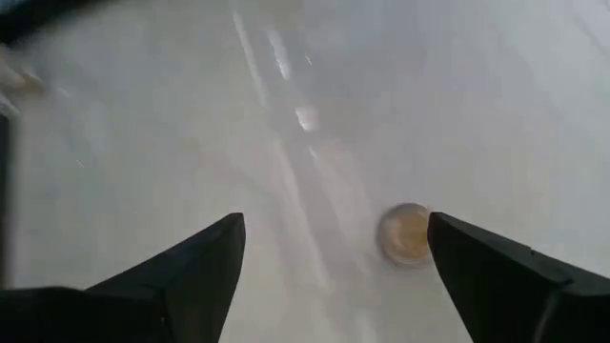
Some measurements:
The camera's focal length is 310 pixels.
[request] What's the distance to the point at column 594, row 27 from the camera position? Reply in plain English.
[reply] That's 25 cm.
[request] Estimate how far from the lens the point at column 326, row 120 is. Reply in plain English.
[reply] Looks like 28 cm.
[request] What is the true 3D distance from the point at column 326, row 120 to the point at column 172, row 128? Reply in plain English.
[reply] Looks like 17 cm.
[request] Tell which is farther away: the point at column 113, row 69 or the point at column 358, row 188. Reply in plain English.
[reply] The farther one is the point at column 113, row 69.
[request] Say the depth of the point at column 171, row 222. Reply in plain English.
[reply] Maybe 29 cm.
[request] How far back from the lens is the point at column 172, row 128? Reply in plain English.
[reply] Somewhere near 33 cm.
[request] how far away is the point at column 246, row 181 from the camera in this shot
Reply in plain English.
[reply] The camera is 29 cm from the point at column 246, row 181.
